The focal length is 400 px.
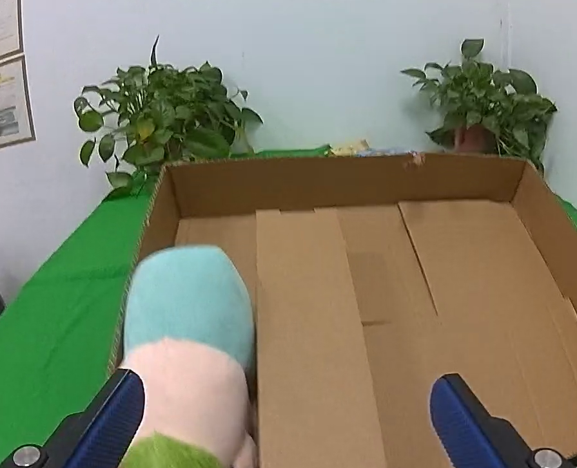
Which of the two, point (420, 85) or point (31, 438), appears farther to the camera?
point (420, 85)

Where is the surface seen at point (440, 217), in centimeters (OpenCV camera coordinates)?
(17.1, -2.0, 42.6)

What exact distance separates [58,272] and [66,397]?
0.275m

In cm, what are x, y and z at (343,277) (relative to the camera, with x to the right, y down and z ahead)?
(4.2, 3.3, 30.4)

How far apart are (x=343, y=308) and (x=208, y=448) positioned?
14.1 cm

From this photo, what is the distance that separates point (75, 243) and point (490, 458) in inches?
27.04

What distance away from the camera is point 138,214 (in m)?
0.718

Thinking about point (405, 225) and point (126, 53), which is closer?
point (405, 225)

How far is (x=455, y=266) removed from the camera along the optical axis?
1.237 ft

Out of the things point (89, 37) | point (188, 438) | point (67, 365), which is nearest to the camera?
point (188, 438)

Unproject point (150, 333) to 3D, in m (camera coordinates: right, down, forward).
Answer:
(-0.081, 0.058, 0.218)

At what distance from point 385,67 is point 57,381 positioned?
1.083 metres

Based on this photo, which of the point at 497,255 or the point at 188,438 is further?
the point at 497,255

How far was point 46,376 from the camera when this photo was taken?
335 millimetres

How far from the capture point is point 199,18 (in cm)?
96.2

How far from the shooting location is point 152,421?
18.1cm

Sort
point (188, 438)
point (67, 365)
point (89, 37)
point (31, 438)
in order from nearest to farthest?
1. point (188, 438)
2. point (31, 438)
3. point (67, 365)
4. point (89, 37)

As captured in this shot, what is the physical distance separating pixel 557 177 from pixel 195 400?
103.9cm

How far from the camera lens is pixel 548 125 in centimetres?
87.7

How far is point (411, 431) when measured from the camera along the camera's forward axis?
25.8 centimetres

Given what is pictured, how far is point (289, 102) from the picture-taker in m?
1.090

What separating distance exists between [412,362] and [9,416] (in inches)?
14.84

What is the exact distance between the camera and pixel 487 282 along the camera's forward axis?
0.362 meters
